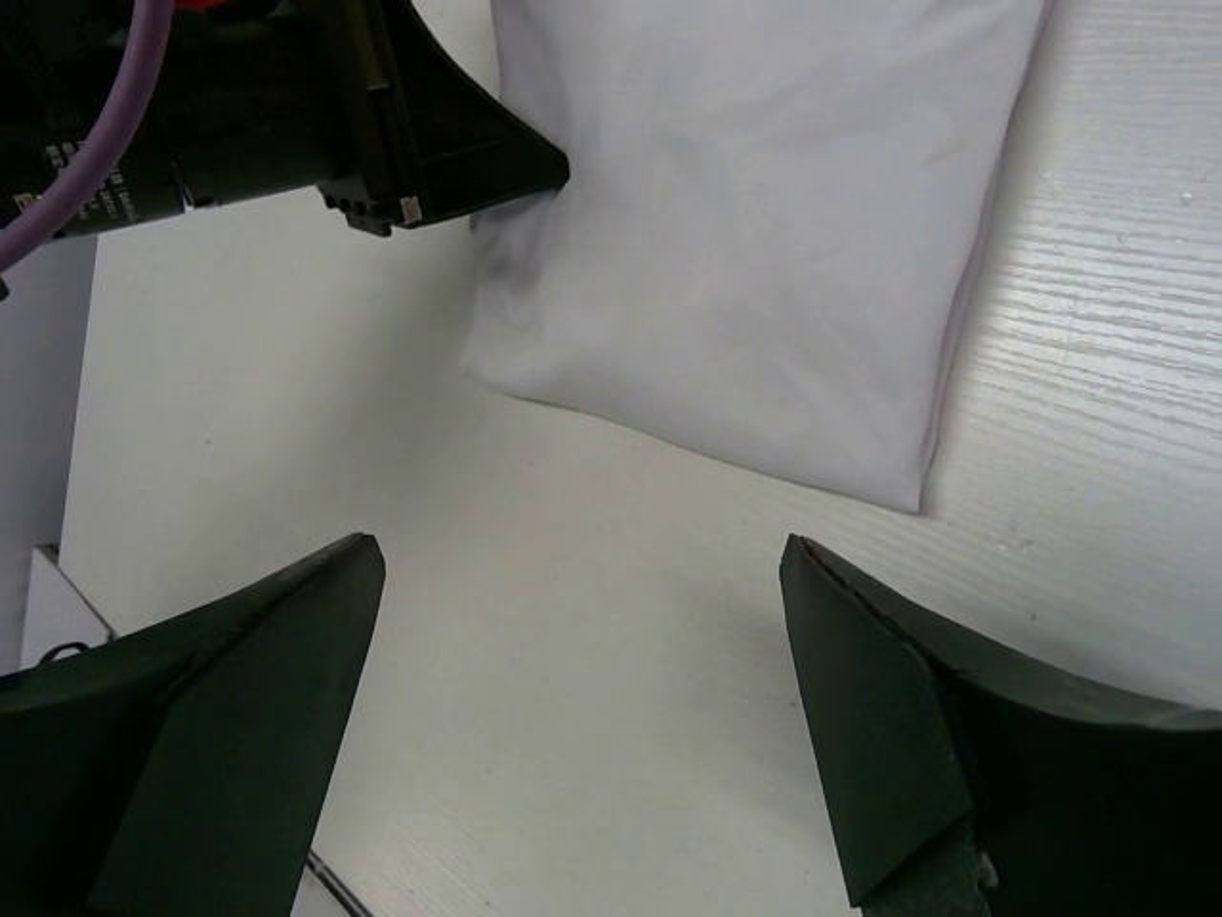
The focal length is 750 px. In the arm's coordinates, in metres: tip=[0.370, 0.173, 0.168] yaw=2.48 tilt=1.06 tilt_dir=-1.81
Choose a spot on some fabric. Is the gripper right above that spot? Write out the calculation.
Fabric: at (739, 287)
Where the gripper would land: (841, 529)
Error right in the image ≈ -0.040 m
Error up in the image ≈ 0.095 m
Image right, in the arm's axes = (cos(yaw), sin(yaw)) = (cos(2.48), sin(2.48)) = (-0.789, 0.614)
Image up, in the arm's axes = (-sin(yaw), cos(yaw)) = (-0.614, -0.789)
Move = error right × image right + error up × image up = -0.040 × (-0.789, 0.614) + 0.095 × (-0.614, -0.789) = (-0.027, -0.100) m
New position = tip + move = (0.370, 0.173) + (-0.027, -0.100) = (0.343, 0.073) m
Distance to move = √((-0.027)² + (-0.100)²) = 0.104 m
Lined up (within 0.02 m)? 0.104 ≥ 0.02, so no
